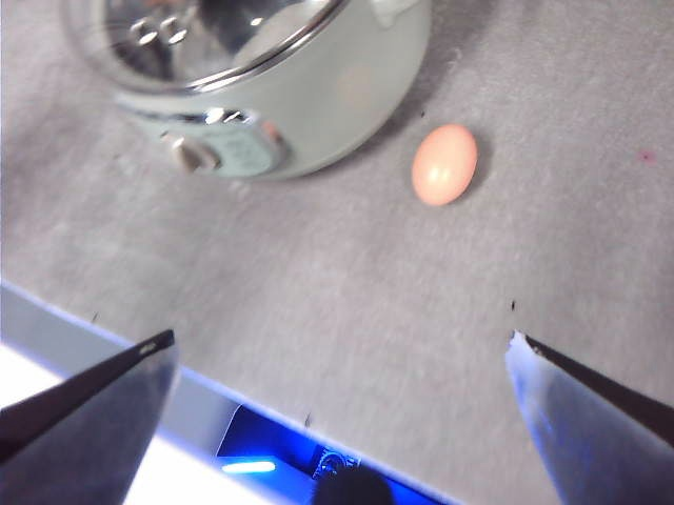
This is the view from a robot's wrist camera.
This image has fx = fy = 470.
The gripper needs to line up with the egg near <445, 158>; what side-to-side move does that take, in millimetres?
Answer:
Estimate: 69 millimetres right.
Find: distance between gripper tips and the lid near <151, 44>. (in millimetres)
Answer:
Approximately 237 millimetres.
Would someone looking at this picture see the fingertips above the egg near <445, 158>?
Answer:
No.
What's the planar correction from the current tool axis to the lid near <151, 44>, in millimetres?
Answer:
You'd move 114 millimetres left and 84 millimetres up.
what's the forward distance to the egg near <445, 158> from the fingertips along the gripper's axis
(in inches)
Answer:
Estimated 8.2 inches.
